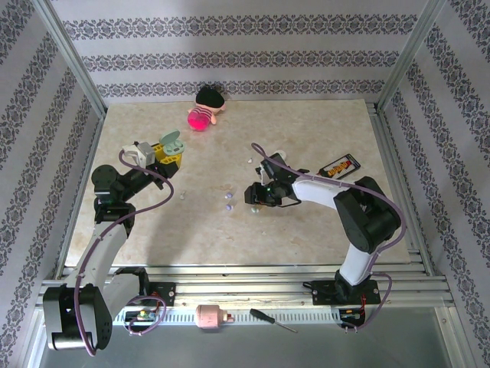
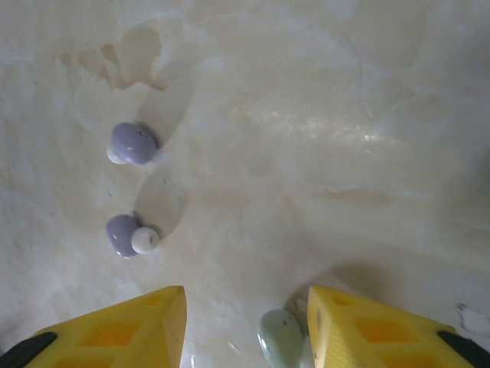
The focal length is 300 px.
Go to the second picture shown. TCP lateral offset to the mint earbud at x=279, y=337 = Right 1.2 centimetres
